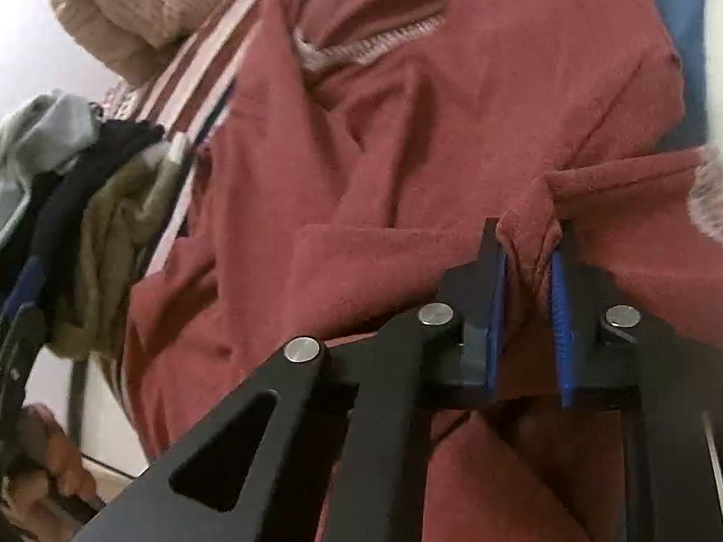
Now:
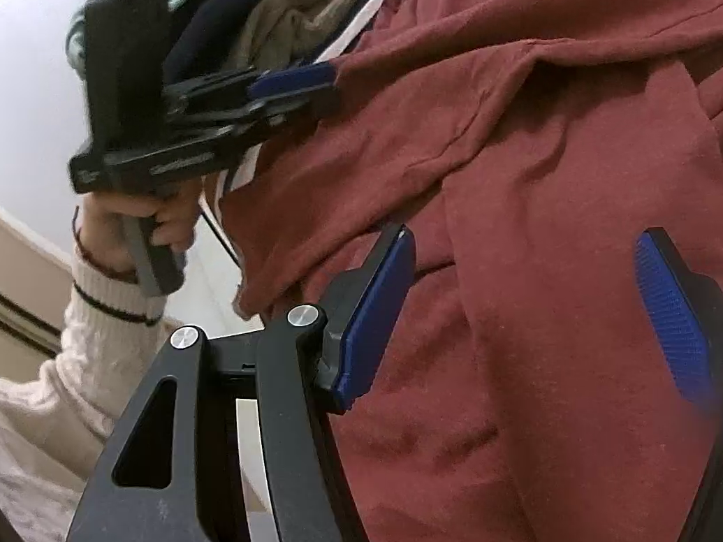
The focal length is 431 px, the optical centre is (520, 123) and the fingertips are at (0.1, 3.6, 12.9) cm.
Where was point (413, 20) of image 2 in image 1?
[208, 230]
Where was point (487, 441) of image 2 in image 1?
out of view
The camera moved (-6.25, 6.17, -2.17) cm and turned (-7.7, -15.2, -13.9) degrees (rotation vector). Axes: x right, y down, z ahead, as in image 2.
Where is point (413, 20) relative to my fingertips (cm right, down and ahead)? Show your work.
Same point in image 1: (208, 230)
Lens distortion: too large to triangulate
Depth by eye ~ 28.4 cm
Right of the camera ~ -7.3 cm
Down from the camera ~ -7.0 cm
Offset = (right, down, depth) - fingertips = (-7.3, -7.0, 28.4) - (0.1, 3.6, 12.9) = (-7.4, -10.6, 15.5) cm
Between the fingers? no
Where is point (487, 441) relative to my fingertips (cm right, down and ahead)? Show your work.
Same point in image 1: out of view, so can't triangulate
Depth by eye ~ 12.7 cm
Right of the camera ~ -1.2 cm
Down from the camera ~ 11.8 cm
Offset = (right, down, depth) - fingertips = (-1.2, 11.8, 12.7) - (0.1, 3.6, 12.9) = (-1.3, 8.2, -0.2) cm
Between the fingers? no
